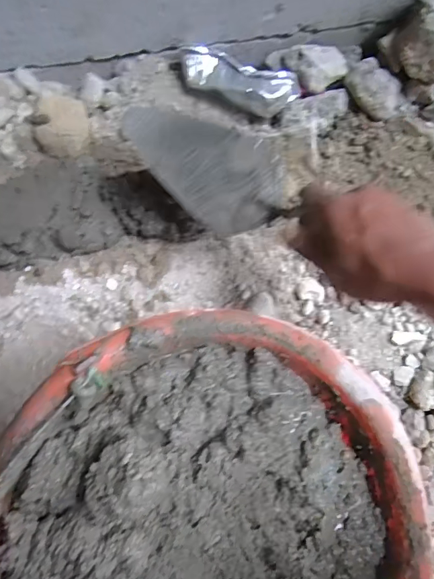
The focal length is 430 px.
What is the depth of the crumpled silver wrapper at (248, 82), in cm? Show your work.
Edge pixels: (179, 59), (300, 96)
Real span ~ 14.8 cm
Span in pixels = sqrt((300 - 179)**2 + (96 - 59)**2) = 127 px
Depth = focal length * real span / span in pixels = 430 * 14.8 / 127 = 50.1 cm
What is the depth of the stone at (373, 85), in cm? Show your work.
Edge pixels: (360, 60), (397, 116)
Real span ~ 8.3 cm
Span in pixels = sqrt((397 - 360)**2 + (116 - 60)**2) = 67 px
Depth = focal length * real span / span in pixels = 430 * 8.3 / 67 = 53.3 cm
